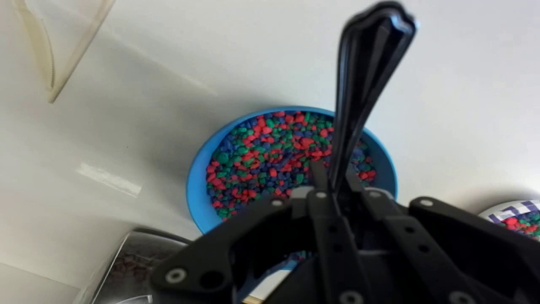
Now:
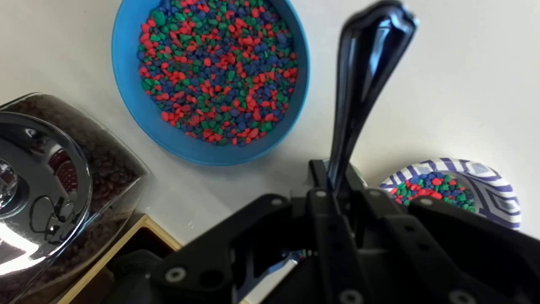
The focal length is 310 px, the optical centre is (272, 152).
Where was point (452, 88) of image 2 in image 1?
[525, 132]
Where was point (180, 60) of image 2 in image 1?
[246, 179]
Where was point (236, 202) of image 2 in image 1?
hidden
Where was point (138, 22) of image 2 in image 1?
[203, 169]
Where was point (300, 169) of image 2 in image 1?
hidden
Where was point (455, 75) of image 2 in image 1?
[528, 121]
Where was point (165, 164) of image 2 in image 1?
hidden
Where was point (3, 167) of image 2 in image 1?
out of view
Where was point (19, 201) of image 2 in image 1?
out of view
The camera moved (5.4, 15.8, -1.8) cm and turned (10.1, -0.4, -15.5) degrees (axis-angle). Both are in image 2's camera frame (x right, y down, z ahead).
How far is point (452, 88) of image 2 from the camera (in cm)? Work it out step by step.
Same point in image 1: (525, 132)
Lens distortion: small
With the camera's turn undone = (525, 132) rotated by (-10.1, 0.4, 15.5) degrees = (523, 257)
Disparity in y = 257 - 88 = 169 px
Pixels from centre = 257 - 152 = 105 px
Depth = (focal length × move down - pixels from centre × move ahead) / disparity = (310 × 15.8 - 105 × (-1.8)) / 169 = (4898 - (-189)) / 169 = 5087 / 169 = 30.1 cm
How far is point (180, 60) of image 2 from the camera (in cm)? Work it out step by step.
Same point in image 1: (246, 179)
Lens distortion: small
With the camera's turn undone = (246, 179) rotated by (-10.1, 0.4, 15.5) degrees = (233, 227)
Disparity in y = 227 - 60 = 167 px
Pixels from centre = 227 - 152 = 75 px
Depth = (focal length × move down - pixels from centre × move ahead) / disparity = (310 × 15.8 - 75 × (-1.8)) / 167 = (4898 - (-135)) / 167 = 5033 / 167 = 30.1 cm
